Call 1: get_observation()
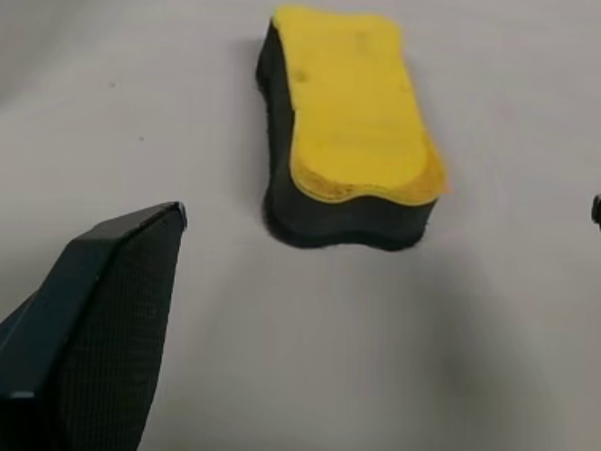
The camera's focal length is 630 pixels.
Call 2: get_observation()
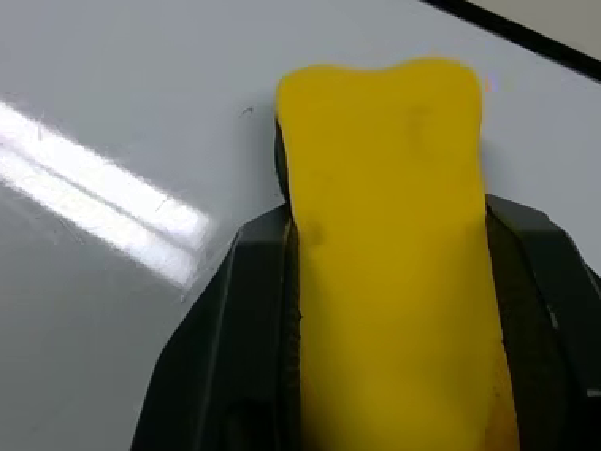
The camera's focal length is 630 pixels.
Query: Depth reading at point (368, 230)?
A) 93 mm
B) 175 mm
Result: A
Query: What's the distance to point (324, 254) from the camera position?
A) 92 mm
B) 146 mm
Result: A
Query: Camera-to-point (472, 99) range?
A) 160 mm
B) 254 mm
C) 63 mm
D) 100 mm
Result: D
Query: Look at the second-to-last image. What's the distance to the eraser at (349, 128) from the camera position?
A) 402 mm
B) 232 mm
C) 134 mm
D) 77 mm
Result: C
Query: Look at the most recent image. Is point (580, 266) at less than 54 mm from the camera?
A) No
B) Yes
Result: A
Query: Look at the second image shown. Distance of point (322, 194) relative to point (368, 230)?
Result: 9 mm
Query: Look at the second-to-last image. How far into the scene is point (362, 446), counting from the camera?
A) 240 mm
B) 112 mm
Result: B
